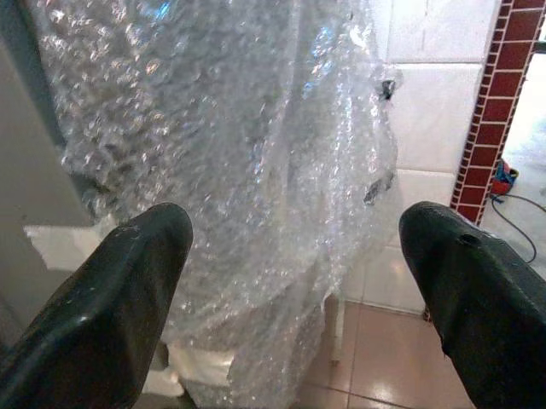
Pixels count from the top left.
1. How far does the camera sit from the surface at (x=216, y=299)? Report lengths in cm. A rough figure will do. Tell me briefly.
Along the camera's viewing axis, the surface at (x=216, y=299) is 17 centimetres out.
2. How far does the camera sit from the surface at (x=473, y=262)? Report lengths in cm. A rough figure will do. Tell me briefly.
Along the camera's viewing axis, the surface at (x=473, y=262) is 7 centimetres out.
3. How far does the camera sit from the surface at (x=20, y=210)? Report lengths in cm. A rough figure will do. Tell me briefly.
Along the camera's viewing axis, the surface at (x=20, y=210) is 18 centimetres out.
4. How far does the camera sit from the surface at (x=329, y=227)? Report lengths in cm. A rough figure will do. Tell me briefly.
Along the camera's viewing axis, the surface at (x=329, y=227) is 26 centimetres out.
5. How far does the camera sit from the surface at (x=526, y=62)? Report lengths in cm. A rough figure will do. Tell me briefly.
Along the camera's viewing axis, the surface at (x=526, y=62) is 56 centimetres out.
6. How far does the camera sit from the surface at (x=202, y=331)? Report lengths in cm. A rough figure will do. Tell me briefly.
Along the camera's viewing axis, the surface at (x=202, y=331) is 18 centimetres out.
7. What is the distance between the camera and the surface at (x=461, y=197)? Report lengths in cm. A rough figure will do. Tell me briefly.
The depth of the surface at (x=461, y=197) is 71 centimetres.
